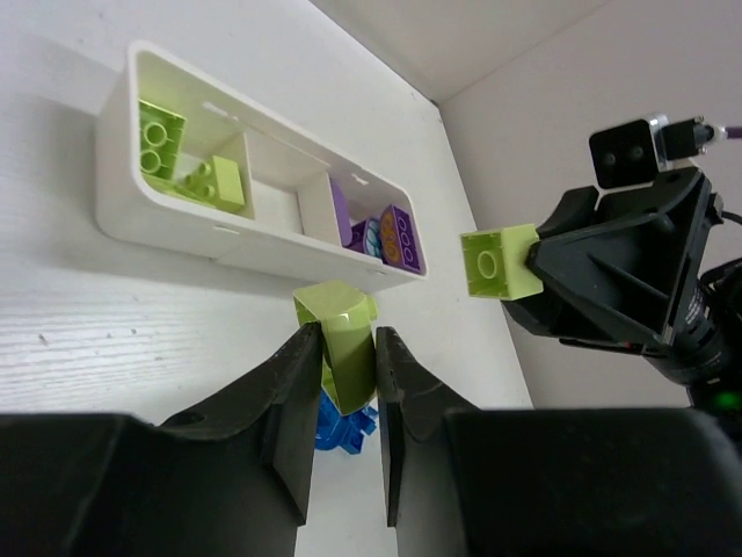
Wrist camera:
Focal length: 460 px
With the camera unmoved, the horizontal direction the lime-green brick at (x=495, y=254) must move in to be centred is left.
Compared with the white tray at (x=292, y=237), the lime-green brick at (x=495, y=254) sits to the right in the photo.
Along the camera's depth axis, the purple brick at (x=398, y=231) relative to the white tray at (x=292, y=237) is farther.
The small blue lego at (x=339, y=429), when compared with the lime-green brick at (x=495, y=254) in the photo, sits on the left.
